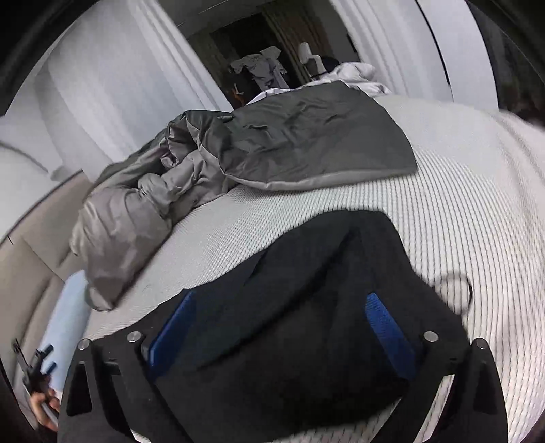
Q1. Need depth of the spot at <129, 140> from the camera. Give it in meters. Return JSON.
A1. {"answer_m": 1.257}

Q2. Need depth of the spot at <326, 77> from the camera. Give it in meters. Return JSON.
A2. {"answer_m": 0.891}

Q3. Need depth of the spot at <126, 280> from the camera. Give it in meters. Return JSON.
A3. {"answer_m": 0.493}

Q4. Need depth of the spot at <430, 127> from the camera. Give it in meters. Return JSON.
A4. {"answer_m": 0.342}

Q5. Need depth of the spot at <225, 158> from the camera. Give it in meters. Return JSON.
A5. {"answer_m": 0.511}

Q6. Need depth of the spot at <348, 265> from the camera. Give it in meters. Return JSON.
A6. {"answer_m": 0.189}

